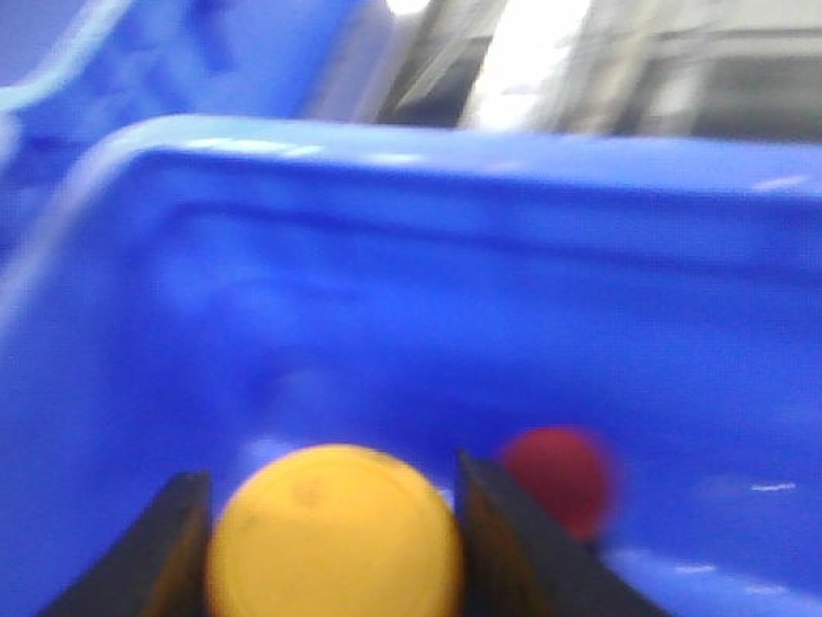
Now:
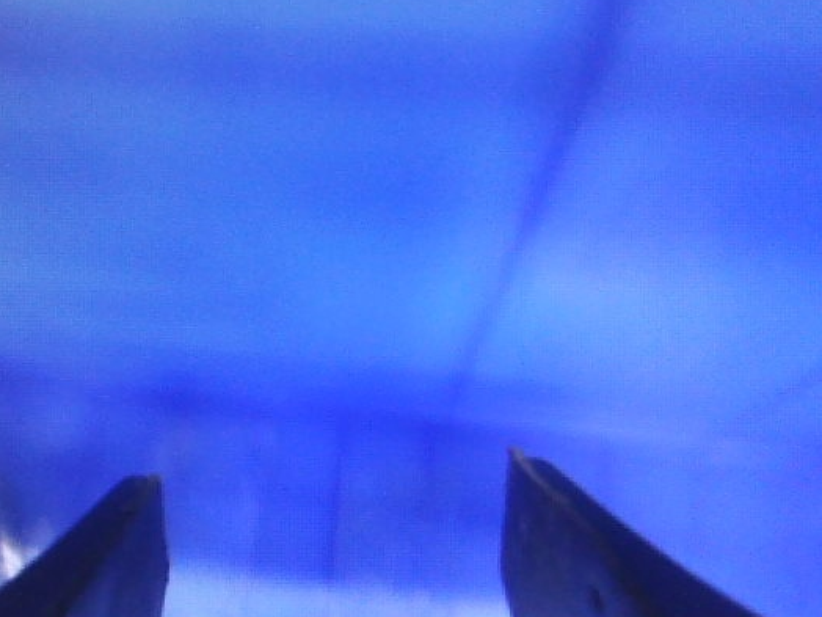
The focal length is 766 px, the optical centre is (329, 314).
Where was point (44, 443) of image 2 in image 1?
[658, 460]
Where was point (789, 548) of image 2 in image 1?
out of view
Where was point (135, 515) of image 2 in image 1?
on the gripper
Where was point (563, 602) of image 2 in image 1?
on the gripper
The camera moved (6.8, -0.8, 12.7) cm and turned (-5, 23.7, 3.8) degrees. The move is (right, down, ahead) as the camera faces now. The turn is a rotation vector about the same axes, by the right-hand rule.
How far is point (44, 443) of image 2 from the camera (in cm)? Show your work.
Same point in image 1: (658, 460)
Lens distortion: small
Without the rotation = (658, 460) rotated by (5, -23.7, -3.8) degrees = (327, 372)
Parallax in x = 327 − 44 = 283 px
Pixels from centre = 327 − 329 = -2 px
Depth = (focal length × move right − pixels from centre × move ahead) ÷ parallax = (766 × 6.8 − (-2) × 12.7) ÷ 283 = (5208.8 − (-25.4)) ÷ 283 = 5234.2 ÷ 283 = 18.5 cm
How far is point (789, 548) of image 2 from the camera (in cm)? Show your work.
Same point in image 1: out of view, so can't triangulate
Estimated depth ≈ 17.7 cm
